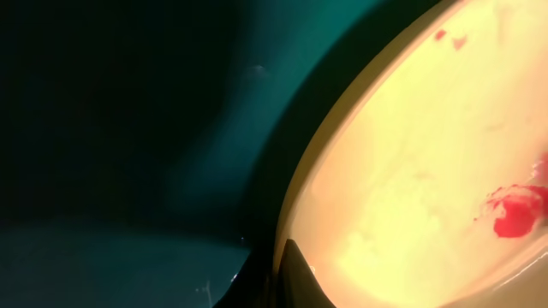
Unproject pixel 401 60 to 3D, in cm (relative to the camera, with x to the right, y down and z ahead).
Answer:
(3.5, -2.6, 7.7)

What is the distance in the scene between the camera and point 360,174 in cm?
8.9

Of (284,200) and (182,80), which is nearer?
(182,80)

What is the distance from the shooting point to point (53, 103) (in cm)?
6.0

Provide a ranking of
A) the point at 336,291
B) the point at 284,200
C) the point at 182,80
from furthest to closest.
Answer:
the point at 336,291 > the point at 284,200 > the point at 182,80

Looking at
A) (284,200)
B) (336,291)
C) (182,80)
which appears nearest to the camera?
(182,80)

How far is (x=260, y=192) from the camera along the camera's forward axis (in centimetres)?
8.3

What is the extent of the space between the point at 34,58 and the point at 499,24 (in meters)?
0.117

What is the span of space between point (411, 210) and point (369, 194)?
2.3 cm

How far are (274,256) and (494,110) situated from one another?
9.0cm

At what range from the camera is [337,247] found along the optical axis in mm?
99

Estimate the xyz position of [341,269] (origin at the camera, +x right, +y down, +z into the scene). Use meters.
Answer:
(0.024, 0.043, 0.104)

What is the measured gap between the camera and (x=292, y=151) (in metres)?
0.079

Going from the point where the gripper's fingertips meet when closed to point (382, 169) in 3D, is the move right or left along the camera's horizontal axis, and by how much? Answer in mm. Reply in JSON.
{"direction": "right", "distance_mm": 36}

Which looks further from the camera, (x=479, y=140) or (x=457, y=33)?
(x=479, y=140)

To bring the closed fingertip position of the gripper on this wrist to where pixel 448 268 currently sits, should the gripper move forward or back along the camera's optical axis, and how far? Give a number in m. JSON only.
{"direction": "forward", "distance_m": 0.030}

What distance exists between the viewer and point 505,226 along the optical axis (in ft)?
0.406

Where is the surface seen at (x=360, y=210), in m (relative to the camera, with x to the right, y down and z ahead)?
(0.029, 0.019, 0.095)

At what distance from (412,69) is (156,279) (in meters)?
0.103

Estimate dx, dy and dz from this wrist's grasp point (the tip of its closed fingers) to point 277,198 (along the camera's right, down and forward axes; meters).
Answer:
(0.002, -0.020, -0.010)

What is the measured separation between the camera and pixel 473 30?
7.8 centimetres

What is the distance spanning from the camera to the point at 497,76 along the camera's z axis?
89 mm

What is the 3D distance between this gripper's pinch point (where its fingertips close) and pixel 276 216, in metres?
0.016

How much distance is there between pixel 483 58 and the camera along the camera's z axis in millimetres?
84

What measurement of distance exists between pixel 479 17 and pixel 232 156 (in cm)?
7.8

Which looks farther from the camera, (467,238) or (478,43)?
(467,238)

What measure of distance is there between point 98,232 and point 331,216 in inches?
2.75
